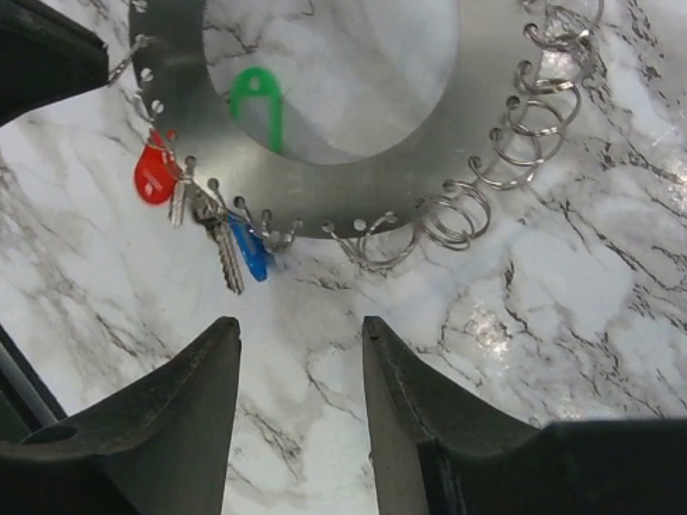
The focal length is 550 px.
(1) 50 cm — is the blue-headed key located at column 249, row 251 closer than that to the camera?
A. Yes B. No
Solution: A. Yes
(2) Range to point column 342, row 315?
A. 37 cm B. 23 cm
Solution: B. 23 cm
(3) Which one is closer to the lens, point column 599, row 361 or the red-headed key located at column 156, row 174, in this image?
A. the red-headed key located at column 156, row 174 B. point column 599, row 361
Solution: B. point column 599, row 361
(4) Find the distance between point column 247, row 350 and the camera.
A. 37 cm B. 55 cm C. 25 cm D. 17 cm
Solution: C. 25 cm
